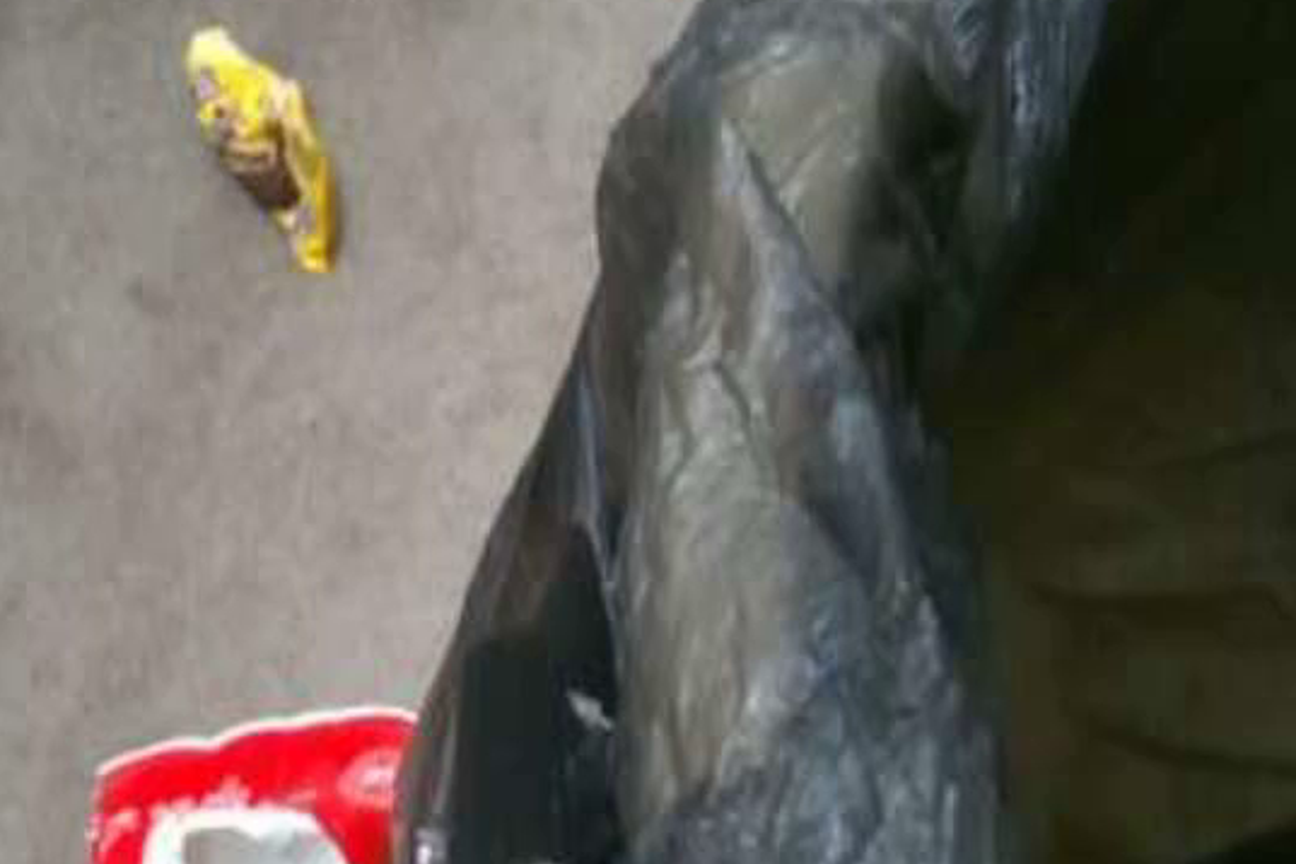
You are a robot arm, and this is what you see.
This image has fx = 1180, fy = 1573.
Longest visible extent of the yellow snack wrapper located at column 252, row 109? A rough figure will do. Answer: I'd say 165 millimetres.
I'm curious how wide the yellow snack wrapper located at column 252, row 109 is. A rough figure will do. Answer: The yellow snack wrapper located at column 252, row 109: about 60 millimetres.
